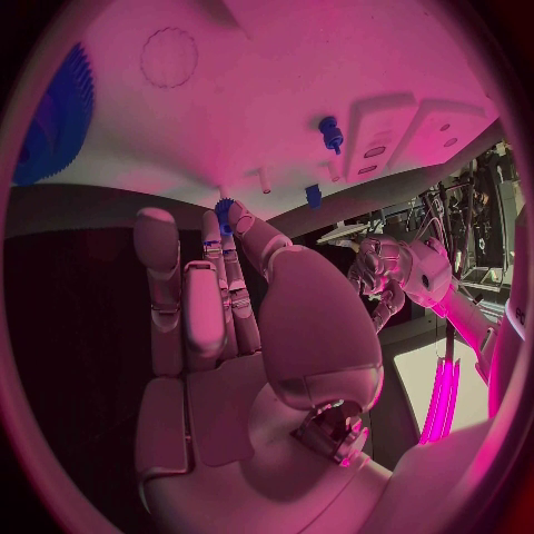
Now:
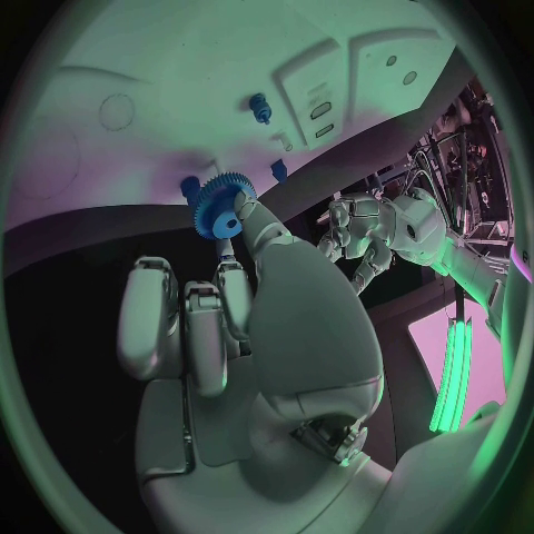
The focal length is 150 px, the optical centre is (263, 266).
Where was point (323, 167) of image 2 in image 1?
[346, 198]
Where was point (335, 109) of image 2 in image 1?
[385, 154]
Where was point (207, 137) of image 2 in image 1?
[265, 142]
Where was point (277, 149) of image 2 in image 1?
[321, 176]
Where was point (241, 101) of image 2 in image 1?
[313, 118]
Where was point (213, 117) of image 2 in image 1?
[281, 123]
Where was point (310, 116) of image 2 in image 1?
[365, 154]
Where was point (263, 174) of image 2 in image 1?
[295, 194]
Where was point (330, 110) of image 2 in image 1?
[381, 154]
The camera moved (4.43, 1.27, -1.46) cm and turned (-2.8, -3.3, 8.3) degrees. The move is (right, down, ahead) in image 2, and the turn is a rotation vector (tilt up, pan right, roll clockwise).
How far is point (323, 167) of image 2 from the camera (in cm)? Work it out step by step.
Same point in image 1: (346, 198)
Lens distortion: too large to triangulate
Estimated depth ≈ 27.1 cm
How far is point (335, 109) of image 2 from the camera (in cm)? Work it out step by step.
Same point in image 1: (385, 154)
Lens distortion: too large to triangulate
Estimated depth ≈ 11.2 cm
